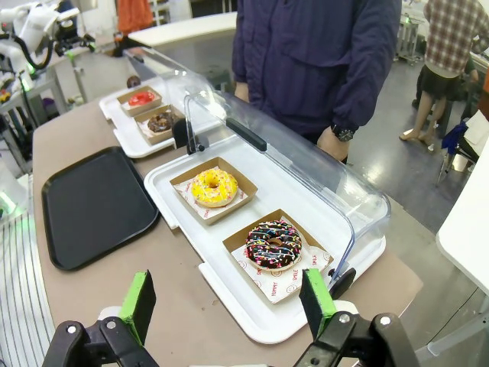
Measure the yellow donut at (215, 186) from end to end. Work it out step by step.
Real size ~ 9.3 cm
Endpoints: (191, 188), (237, 188)
Apparent size = 237 - 191 = 46 px
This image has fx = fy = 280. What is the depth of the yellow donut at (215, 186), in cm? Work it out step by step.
Depth = focal length * real size / apparent size = 280 * 9.3 / 46 = 56.6 cm
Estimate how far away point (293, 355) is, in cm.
35.1
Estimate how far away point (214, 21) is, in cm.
184.3
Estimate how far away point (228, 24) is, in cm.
169.7
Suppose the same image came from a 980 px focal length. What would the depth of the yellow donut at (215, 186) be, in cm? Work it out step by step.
Depth = focal length * real size / apparent size = 980 * 9.3 / 46 = 198.1 cm
